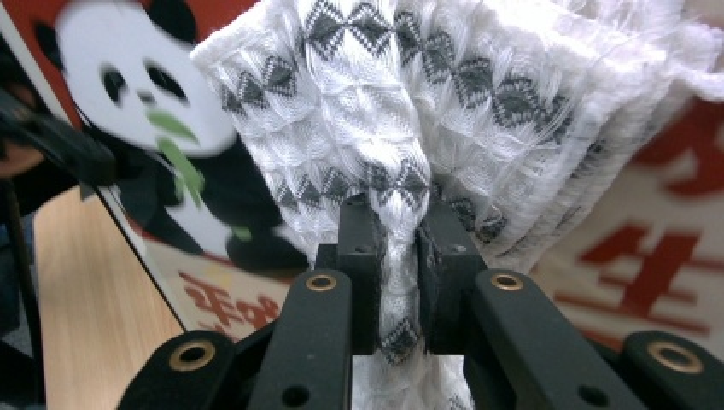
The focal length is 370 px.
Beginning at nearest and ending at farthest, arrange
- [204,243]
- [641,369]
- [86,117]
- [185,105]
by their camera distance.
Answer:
[641,369], [185,105], [86,117], [204,243]

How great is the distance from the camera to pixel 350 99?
78 mm

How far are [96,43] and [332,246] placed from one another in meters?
0.13

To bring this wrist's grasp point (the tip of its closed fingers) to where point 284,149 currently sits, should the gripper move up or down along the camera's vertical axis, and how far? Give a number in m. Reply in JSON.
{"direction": "up", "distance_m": 0.020}

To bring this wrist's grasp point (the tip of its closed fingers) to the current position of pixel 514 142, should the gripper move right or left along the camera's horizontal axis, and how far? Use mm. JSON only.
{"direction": "right", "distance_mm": 23}

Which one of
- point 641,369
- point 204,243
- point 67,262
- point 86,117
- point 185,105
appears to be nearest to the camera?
point 641,369

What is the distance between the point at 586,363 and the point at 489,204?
41 mm

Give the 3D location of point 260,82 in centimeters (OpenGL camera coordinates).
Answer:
(-2.2, 2.7, -8.2)

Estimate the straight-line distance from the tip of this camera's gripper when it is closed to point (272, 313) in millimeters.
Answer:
145

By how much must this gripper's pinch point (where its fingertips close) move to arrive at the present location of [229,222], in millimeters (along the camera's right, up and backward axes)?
(-74, -3, -73)

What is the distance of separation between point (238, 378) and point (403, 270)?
40 millimetres

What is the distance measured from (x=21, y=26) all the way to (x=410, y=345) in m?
0.20

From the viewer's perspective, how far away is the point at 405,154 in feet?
0.26

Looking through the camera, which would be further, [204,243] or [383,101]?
[204,243]

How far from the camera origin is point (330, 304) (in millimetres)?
62

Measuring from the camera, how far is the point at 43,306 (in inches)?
15.47

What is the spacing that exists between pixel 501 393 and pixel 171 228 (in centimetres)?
19.7

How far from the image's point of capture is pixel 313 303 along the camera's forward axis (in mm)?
62

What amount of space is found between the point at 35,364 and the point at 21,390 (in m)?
0.04

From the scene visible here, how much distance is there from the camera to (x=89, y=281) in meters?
0.40

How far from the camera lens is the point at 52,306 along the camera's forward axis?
0.39 m

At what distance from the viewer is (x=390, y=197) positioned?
81 mm

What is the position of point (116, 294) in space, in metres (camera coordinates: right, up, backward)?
(-0.257, -0.095, -0.387)

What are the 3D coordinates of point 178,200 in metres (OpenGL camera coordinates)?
(-0.094, 0.002, -0.190)

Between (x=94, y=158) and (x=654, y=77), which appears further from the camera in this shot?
(x=94, y=158)

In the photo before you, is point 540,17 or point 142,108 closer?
point 540,17

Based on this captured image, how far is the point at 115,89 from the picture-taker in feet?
0.51
